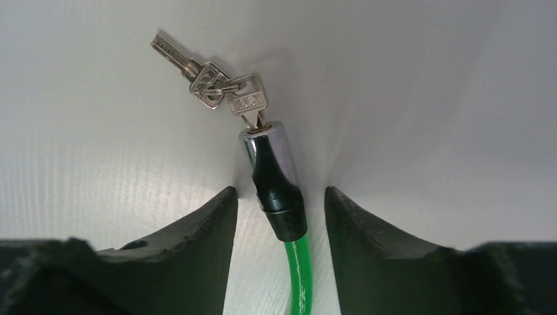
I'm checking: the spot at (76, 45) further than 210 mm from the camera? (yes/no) no
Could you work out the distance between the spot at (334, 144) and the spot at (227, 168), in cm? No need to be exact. Roughly 6 cm.
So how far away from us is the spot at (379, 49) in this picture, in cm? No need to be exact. The depth is 13 cm.
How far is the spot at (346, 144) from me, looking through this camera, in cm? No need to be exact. Around 14 cm.
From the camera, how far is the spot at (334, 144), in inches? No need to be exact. 6 in from the camera.
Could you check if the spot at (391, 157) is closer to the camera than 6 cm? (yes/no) no
